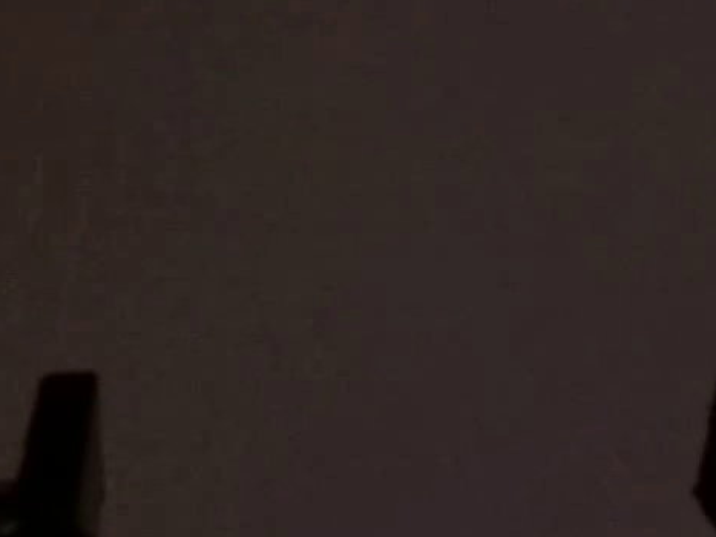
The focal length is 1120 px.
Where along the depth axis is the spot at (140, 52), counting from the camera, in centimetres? 44.4 centimetres
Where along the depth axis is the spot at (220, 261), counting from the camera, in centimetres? 35.5 centimetres
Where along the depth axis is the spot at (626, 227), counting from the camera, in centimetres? 35.5 centimetres
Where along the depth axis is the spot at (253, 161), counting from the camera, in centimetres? 38.9 centimetres
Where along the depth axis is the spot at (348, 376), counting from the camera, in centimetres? 31.8 centimetres
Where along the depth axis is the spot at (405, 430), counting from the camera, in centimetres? 30.5 centimetres
